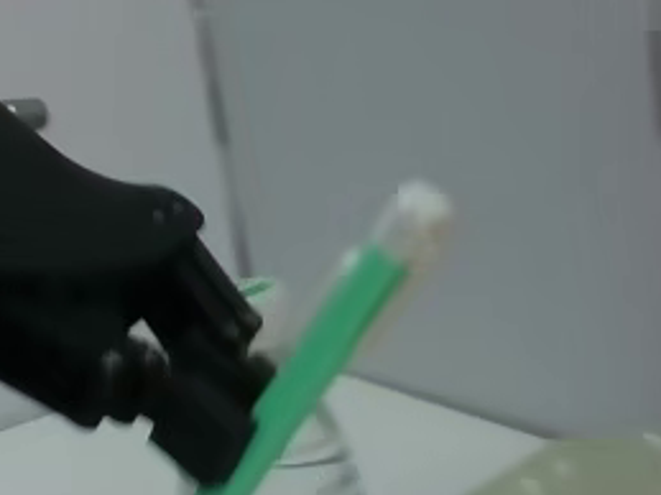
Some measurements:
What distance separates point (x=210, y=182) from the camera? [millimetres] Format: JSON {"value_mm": 1041}
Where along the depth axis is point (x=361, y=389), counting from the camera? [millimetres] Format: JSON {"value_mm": 949}
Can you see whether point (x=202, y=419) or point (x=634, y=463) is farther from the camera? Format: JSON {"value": "point (x=634, y=463)"}
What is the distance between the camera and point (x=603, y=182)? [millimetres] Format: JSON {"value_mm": 734}
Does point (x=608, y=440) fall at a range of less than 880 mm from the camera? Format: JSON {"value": true}
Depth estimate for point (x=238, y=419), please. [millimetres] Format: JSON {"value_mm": 388}
